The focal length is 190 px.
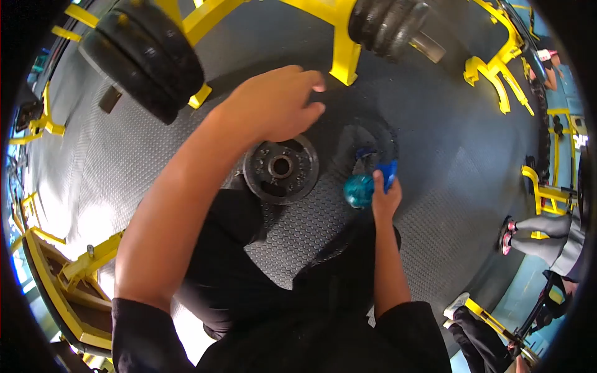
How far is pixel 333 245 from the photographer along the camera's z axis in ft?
2.286

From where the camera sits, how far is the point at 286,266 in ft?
2.278

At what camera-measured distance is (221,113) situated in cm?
15.3

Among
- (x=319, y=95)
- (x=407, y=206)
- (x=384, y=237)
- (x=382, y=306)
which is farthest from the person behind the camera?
(x=407, y=206)

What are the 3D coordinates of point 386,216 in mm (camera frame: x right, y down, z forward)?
(211, 67, 433)

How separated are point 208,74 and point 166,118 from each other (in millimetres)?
411

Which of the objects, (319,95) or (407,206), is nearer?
(319,95)

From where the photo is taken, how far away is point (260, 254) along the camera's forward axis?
67.8cm

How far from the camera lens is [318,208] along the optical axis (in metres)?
0.672

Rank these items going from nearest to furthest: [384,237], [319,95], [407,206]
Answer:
[384,237] → [319,95] → [407,206]

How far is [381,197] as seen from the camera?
443 millimetres

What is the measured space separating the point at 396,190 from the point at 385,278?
0.220 metres

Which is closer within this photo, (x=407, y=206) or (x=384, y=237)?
(x=384, y=237)

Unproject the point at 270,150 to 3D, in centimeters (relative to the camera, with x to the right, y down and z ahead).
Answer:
(-9.2, -12.3, 59.5)

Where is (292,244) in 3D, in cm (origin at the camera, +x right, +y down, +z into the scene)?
(-2.7, 20.4, 68.2)

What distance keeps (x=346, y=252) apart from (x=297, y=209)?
0.227 meters

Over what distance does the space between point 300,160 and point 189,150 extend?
47.3cm

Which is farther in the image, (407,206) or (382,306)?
(407,206)

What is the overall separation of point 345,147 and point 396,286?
0.476 m

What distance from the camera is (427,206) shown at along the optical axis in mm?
703

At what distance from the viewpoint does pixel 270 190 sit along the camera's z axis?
61.0 cm

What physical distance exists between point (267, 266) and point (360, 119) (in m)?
0.651

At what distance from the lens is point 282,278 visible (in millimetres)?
697
